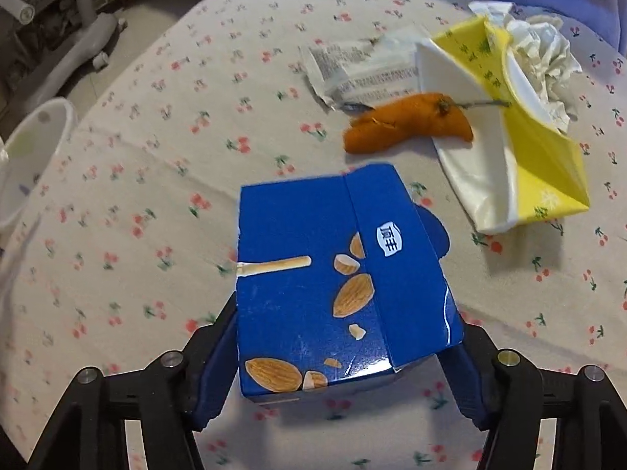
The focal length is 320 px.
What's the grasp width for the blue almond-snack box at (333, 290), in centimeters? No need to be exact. 6 centimeters
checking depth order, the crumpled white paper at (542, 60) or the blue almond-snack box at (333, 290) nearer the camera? The blue almond-snack box
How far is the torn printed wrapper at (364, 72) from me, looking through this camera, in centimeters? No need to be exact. 18 centimeters
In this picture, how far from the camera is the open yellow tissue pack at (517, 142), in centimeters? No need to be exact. 13 centimeters
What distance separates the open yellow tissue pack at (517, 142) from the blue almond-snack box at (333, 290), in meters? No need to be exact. 0.11 meters
